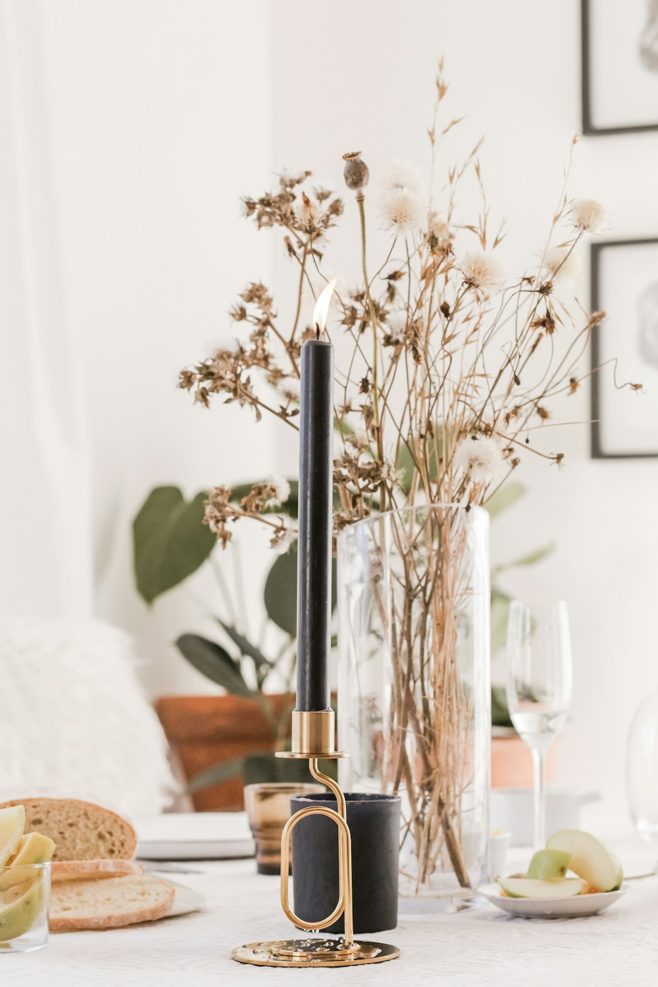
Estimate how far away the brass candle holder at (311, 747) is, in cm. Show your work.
Edge pixels: (316, 711), (314, 967)
Physical size ≈ 17.2 cm
Apparent size = √((316 - 314)² + (967 - 711)²) = 256 px
Focal length ≈ 2450 px
Distance = focal length × physical size / apparent size = 2450 × 17.2 / 256 = 164.6 cm
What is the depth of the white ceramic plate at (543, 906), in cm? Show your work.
Edge pixels: (478, 892), (619, 898)
Physical size ≈ 10.4 cm
Apparent size = √((619 - 478)² + (898 - 892)²) = 141 px
Distance = focal length × physical size / apparent size = 2450 × 10.4 / 141 = 180.7 cm
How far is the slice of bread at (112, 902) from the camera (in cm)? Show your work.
Edge pixels: (49, 909), (175, 895)
Physical size ≈ 9.3 cm
Apparent size = √((175 - 49)² + (909 - 895)²) = 127 px
Distance = focal length × physical size / apparent size = 2450 × 9.3 / 127 = 179.4 cm
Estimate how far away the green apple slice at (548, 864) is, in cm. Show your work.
Edge pixels: (529, 864), (569, 864)
Physical size ≈ 2.9 cm
Apparent size = 569 - 529 = 40 px
Distance = focal length × physical size / apparent size = 2450 × 2.9 / 40 = 177.6 cm
